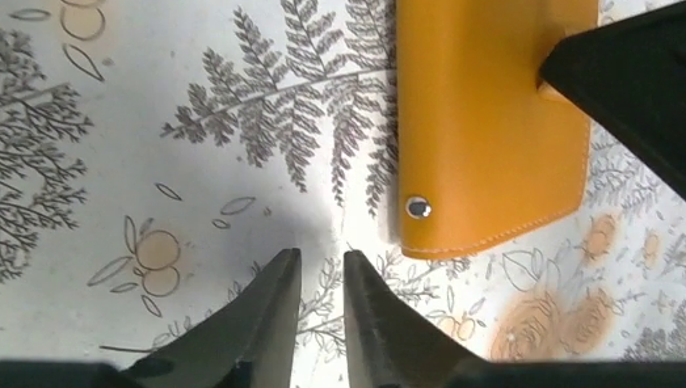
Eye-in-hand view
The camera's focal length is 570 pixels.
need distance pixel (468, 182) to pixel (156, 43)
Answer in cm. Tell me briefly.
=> The distance is about 8.9 cm.
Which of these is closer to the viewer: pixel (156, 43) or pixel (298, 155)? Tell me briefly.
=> Closer: pixel (156, 43)
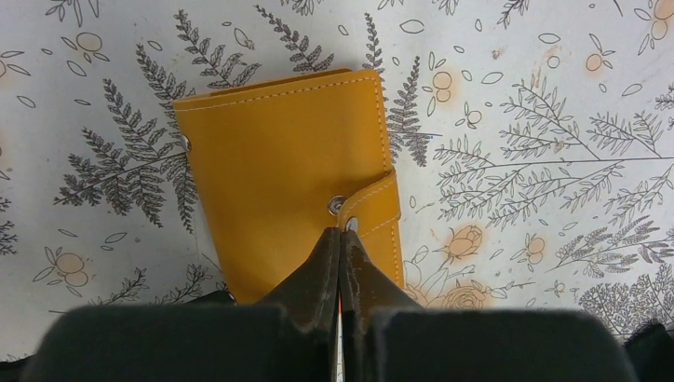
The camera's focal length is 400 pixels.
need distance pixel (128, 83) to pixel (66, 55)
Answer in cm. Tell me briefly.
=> The distance is about 2.2 cm.
